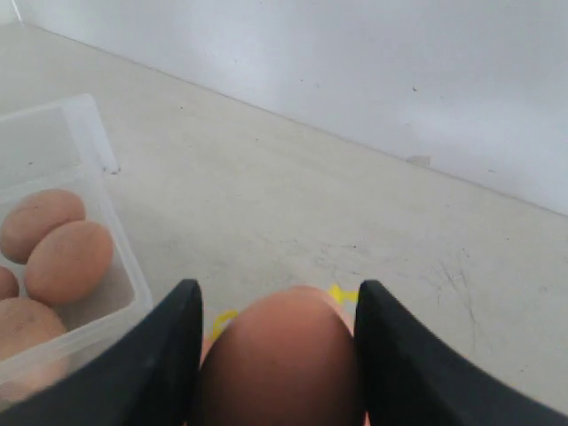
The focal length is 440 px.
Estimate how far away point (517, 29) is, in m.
0.28
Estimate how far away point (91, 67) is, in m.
0.61
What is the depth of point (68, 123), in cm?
36.3
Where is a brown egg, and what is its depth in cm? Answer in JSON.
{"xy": [69, 262], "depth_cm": 25.3}
